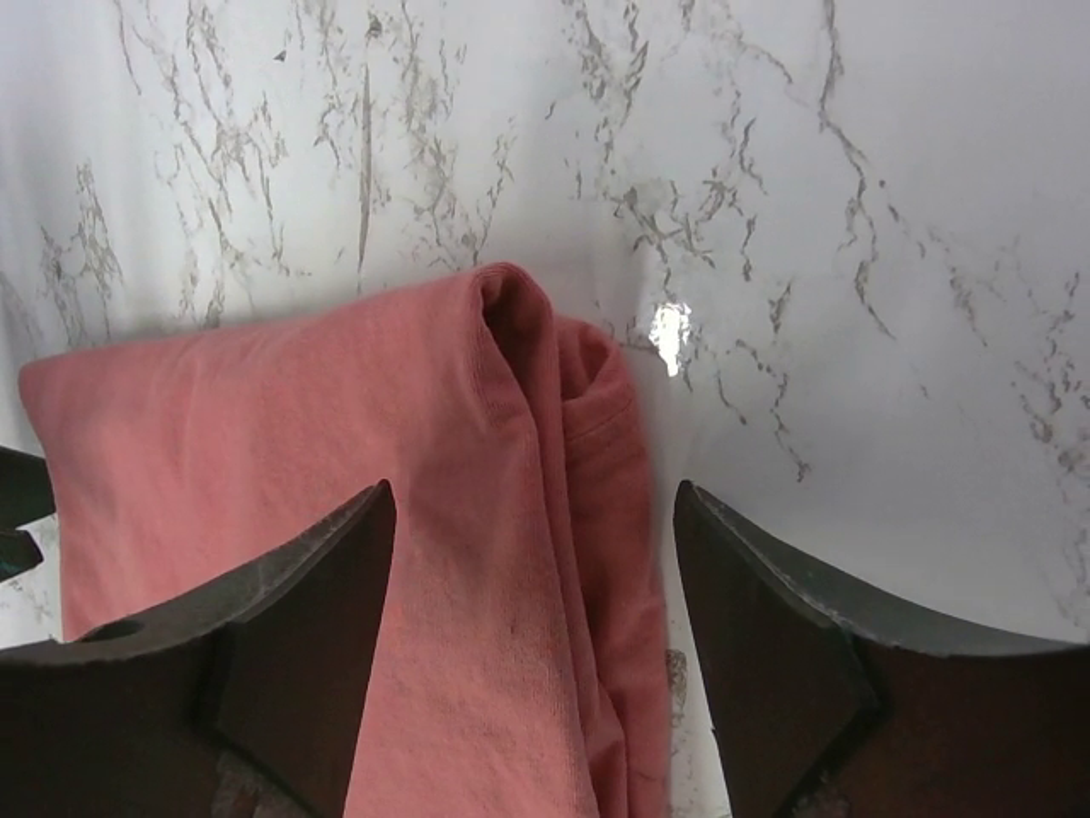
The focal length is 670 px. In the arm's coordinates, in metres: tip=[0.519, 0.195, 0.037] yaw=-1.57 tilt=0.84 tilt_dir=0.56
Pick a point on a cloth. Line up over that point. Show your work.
Cloth: pixel (198, 447)
Spot straight below the gripper: (533, 503)
Error right in the image ~ -0.110 m
Error up in the image ~ 0.003 m
Image right, in the arm's axes = (cos(yaw), sin(yaw)) = (cos(-1.57), sin(-1.57)) = (0.001, -1.000)
Image up, in the arm's axes = (-sin(yaw), cos(yaw)) = (1.000, 0.001)
Move = error right * image right + error up * image up = -0.110 * (0.001, -1.000) + 0.003 * (1.000, 0.001) = (0.003, 0.110) m
Goal = tip + move = (0.519, 0.195) + (0.003, 0.110) = (0.522, 0.305) m
Length of the move = sqrt(0.003**2 + 0.110**2) = 0.110 m
Lined up to begin with (within 0.02 m)? 0.110 >= 0.02, so no
